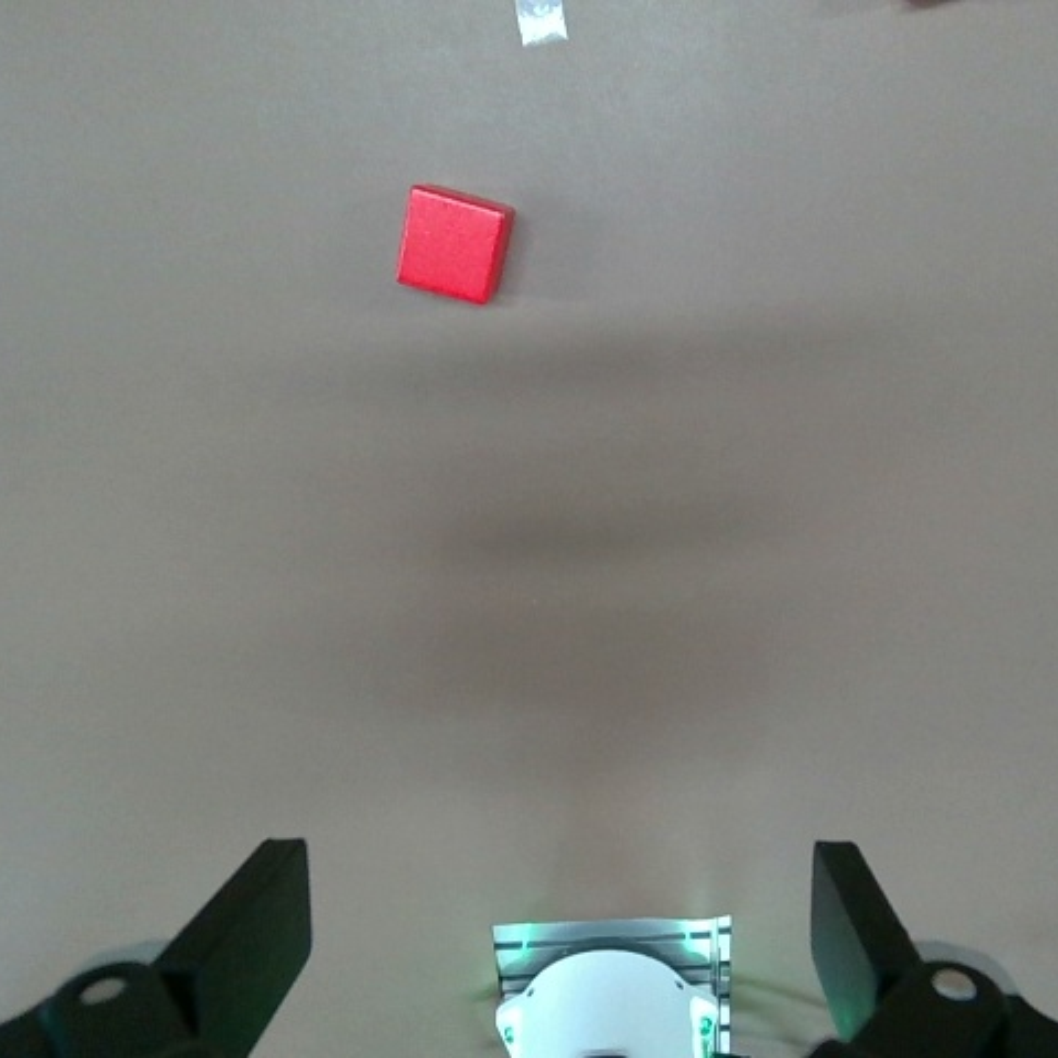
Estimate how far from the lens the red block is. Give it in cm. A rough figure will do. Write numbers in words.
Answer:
Forty-four centimetres
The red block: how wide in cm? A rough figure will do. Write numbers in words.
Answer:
Five centimetres
